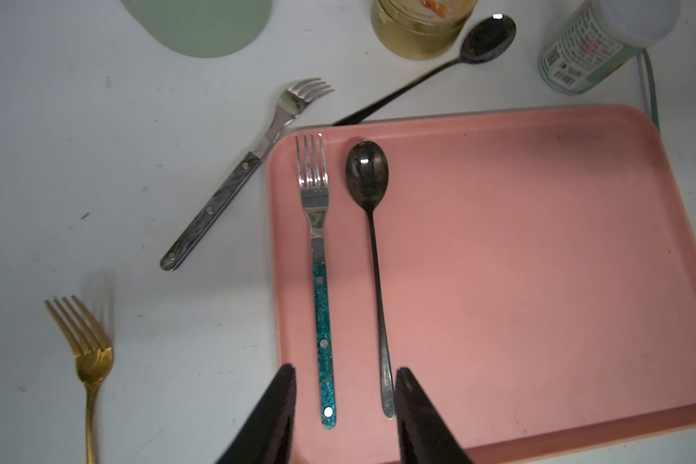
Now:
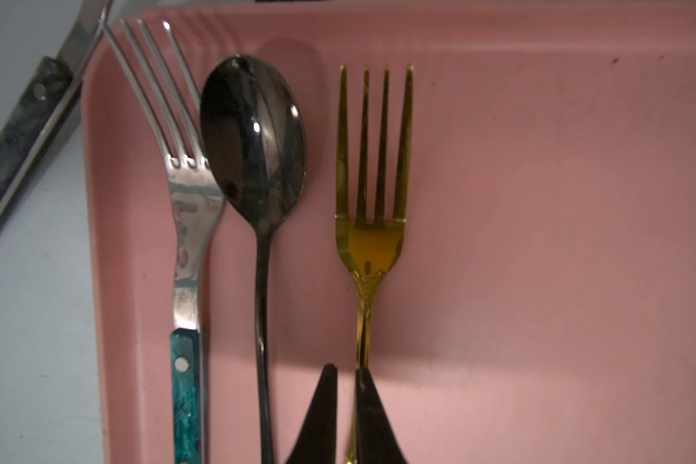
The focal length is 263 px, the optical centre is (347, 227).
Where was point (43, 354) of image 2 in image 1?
[222, 308]
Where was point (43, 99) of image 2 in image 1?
[247, 168]
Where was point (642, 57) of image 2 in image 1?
[473, 133]
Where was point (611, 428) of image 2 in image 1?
[514, 273]
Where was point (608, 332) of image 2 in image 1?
[498, 231]
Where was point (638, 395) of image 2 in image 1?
[518, 255]
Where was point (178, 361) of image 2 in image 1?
[317, 280]
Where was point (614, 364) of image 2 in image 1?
[504, 244]
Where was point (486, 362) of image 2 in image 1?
[456, 254]
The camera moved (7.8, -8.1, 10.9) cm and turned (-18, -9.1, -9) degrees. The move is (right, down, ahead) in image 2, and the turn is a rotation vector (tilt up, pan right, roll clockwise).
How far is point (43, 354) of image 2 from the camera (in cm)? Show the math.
Same point in image 1: (222, 308)
Lens distortion: small, but non-square pixels can throw off triangulation
Estimated depth ≈ 12.7 cm
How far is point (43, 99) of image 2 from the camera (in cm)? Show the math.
Same point in image 1: (247, 168)
Lens distortion: small, but non-square pixels can throw off triangulation
Estimated depth ≈ 9.9 cm
